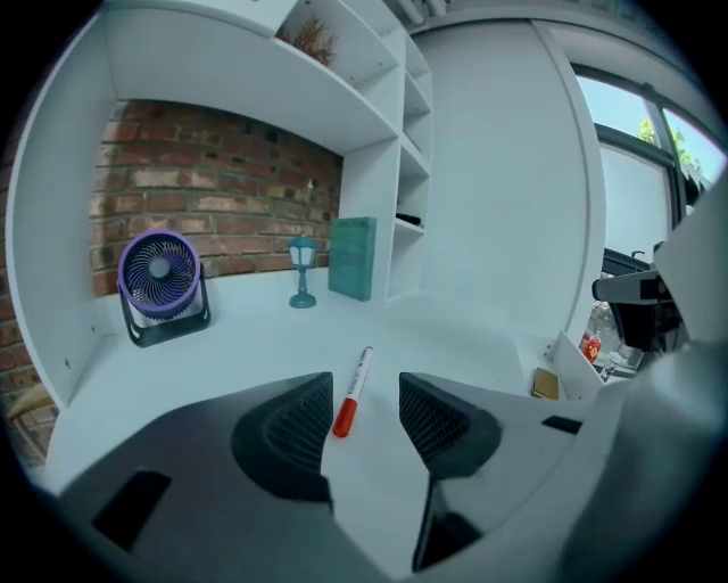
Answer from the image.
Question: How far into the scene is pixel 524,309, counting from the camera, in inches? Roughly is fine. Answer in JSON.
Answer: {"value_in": 23}

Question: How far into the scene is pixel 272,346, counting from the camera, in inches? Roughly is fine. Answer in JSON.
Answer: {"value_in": 10}

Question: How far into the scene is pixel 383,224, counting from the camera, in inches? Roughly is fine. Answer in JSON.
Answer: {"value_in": 19}

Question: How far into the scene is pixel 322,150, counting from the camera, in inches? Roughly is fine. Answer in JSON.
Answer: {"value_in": 21}

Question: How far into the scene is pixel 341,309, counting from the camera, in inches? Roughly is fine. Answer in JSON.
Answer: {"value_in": 18}

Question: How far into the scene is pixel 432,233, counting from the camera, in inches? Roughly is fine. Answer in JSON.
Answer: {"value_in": 26}

